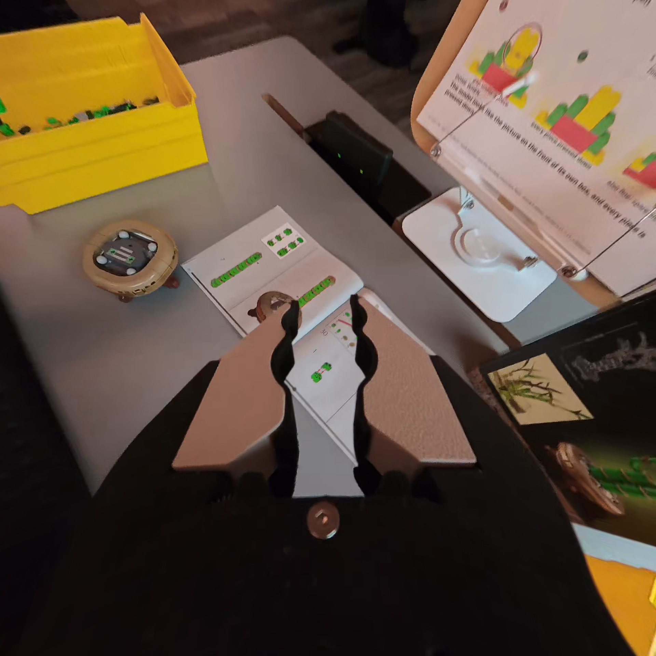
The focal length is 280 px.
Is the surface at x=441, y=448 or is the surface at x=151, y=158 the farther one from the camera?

surface at x=151, y=158

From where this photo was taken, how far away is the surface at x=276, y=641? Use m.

0.038

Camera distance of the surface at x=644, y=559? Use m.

0.306

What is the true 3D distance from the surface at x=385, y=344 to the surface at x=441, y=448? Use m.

0.043

